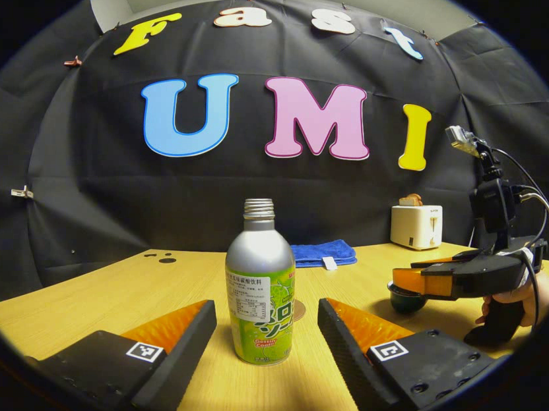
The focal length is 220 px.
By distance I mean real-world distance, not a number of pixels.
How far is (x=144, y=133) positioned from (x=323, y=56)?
2.134ft

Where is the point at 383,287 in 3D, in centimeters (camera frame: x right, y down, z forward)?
(20.9, 17.6, 33.3)

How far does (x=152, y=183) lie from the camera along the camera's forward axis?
552mm

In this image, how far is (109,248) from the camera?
1.788ft

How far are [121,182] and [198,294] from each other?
0.480 meters

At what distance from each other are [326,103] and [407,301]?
605mm

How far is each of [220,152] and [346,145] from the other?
37.3 centimetres

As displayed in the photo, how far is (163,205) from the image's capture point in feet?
1.875

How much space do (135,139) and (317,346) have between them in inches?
27.92

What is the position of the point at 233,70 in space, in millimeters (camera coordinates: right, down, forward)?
(-119, -470, 512)

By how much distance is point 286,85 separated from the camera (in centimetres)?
53.4

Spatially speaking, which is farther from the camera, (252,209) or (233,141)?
(233,141)

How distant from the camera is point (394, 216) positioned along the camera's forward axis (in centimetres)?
65.2

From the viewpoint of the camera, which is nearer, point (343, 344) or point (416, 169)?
point (343, 344)

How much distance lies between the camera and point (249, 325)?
15.0 cm

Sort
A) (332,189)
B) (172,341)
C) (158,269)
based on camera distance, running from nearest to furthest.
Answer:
(172,341) < (158,269) < (332,189)

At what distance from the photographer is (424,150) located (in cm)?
61.9

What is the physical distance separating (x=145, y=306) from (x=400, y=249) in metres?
0.696

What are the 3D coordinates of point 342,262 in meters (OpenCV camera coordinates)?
(0.178, 0.168, 0.509)

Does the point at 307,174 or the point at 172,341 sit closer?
the point at 172,341

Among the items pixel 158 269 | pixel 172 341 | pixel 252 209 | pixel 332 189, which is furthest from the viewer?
pixel 332 189

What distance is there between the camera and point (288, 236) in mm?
634

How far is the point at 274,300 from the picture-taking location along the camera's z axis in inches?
5.89
